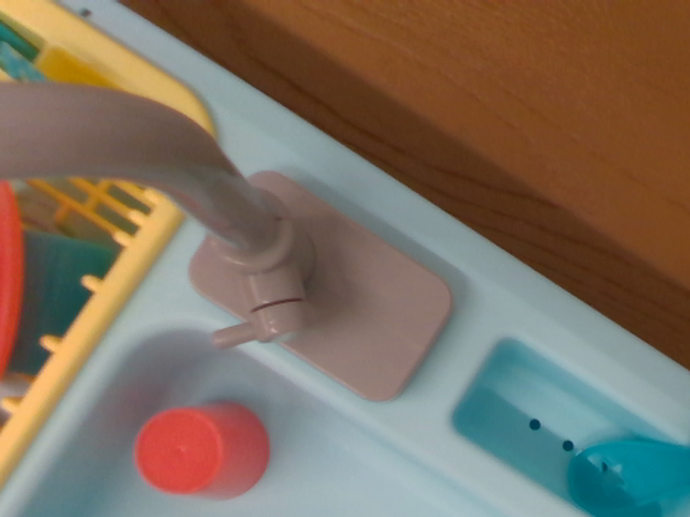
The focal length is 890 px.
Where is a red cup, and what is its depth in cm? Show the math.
Location: (207, 450)
Edge pixels: (202, 406), (202, 494)
Span in the image = 494 - 406 = 88 px
True span ≈ 3.2 cm
Depth = focal length × true span / span in the image = 890 × 3.2 / 88 = 32.4 cm
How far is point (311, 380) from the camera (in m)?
0.314
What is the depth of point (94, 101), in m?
0.172
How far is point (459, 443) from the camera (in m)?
0.319
